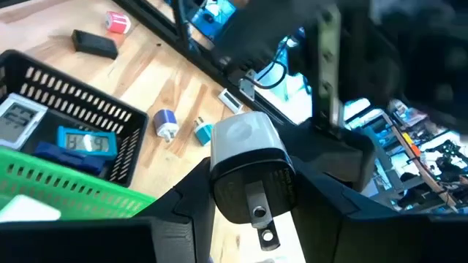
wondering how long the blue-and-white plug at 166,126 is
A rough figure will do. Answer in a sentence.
It comes to about 5cm.
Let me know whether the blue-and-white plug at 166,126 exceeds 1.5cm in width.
yes
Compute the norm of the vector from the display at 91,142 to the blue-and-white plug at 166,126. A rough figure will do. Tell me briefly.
Around 11cm, point to point.
